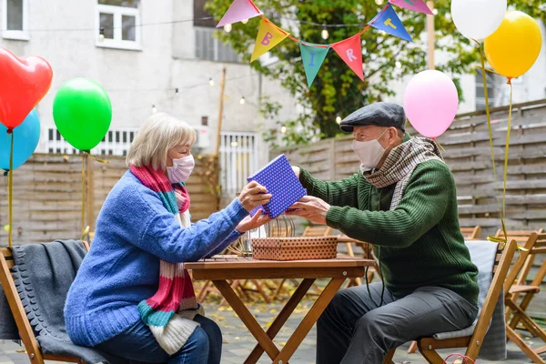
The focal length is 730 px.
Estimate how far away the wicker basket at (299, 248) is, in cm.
301.2
